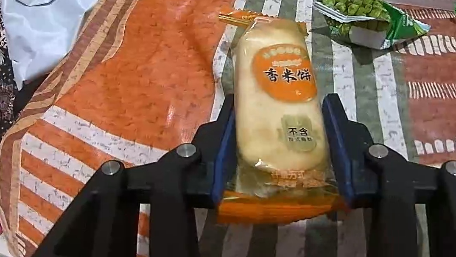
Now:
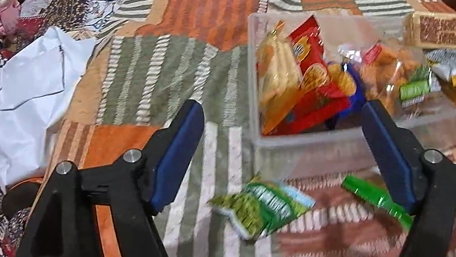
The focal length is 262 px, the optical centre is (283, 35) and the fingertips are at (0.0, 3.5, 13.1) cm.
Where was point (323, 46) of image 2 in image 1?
out of view
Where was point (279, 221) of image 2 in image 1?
[403, 30]
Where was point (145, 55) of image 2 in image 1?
out of view
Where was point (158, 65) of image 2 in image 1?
out of view
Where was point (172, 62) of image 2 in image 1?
out of view
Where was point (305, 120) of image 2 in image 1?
out of view
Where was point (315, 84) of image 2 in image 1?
out of view
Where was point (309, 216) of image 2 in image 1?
[427, 41]
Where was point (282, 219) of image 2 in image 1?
[405, 28]
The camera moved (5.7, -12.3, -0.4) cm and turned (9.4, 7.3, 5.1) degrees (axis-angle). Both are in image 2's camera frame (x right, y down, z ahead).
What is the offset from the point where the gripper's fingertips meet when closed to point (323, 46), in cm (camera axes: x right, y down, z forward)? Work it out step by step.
In image 1: out of view, so can't triangulate
Depth by eye: about 27.7 cm
Right of the camera = (x - centre x) * depth / focal length = (323 - 283) * 27.7 / 262 = 4.2 cm
Down from the camera = (y - centre y) * depth / focal length = (46 - 35) * 27.7 / 262 = 1.2 cm
From the fingertips = (right, down, depth) - fingertips = (4.2, 1.2, 27.7) - (0.0, 3.5, 13.1) = (4.2, -2.3, 14.6) cm
Between the fingers? no
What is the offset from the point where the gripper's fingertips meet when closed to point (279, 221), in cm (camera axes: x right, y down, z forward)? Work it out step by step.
In image 1: (403, 30)
Lens distortion: too large to triangulate
Depth by eye: about 15.8 cm
Right of the camera: about -0.3 cm
Down from the camera: about 13.8 cm
From the fingertips = (right, down, depth) - fingertips = (-0.3, 13.8, 15.8) - (0.0, 3.5, 13.1) = (-0.3, 10.3, 2.7) cm
Between the fingers? no
